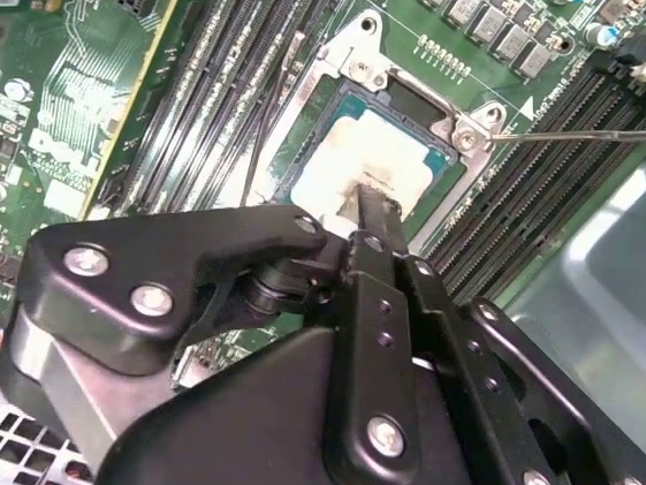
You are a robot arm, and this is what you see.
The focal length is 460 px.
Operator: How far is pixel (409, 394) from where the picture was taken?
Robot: 71 mm.
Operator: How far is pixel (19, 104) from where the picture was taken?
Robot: 166 mm.
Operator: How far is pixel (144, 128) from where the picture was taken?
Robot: 161 mm.
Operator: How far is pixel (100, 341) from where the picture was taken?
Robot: 65 mm.
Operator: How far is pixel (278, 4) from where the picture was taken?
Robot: 149 mm.
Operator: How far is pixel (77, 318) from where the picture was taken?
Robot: 64 mm.
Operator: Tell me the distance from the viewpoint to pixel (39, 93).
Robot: 164 mm.
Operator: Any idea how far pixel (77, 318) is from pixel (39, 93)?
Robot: 136 mm.
